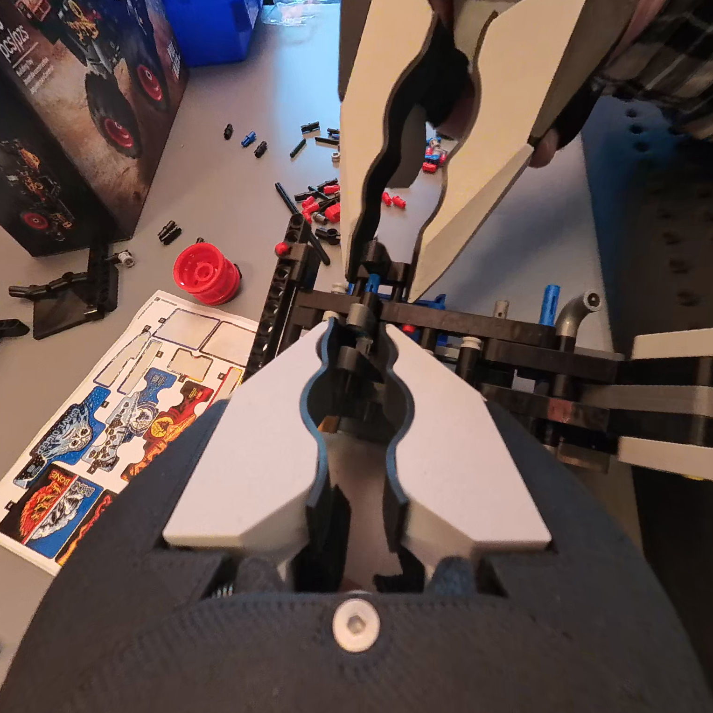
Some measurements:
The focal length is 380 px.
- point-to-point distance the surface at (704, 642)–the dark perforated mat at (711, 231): 19.7 centimetres
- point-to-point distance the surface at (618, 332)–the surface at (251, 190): 26.2 centimetres
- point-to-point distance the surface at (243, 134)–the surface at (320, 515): 35.8 centimetres
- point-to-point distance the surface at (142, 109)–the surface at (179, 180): 6.0 centimetres
